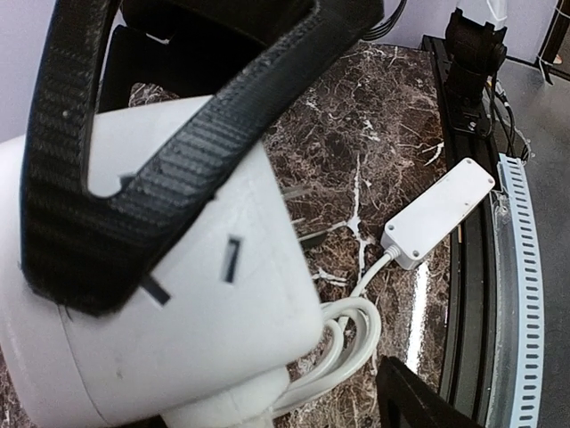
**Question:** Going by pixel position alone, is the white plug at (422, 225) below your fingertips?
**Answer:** no

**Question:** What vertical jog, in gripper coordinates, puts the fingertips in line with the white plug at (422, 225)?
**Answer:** down 1.4 inches

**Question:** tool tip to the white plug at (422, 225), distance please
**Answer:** 9.4 inches

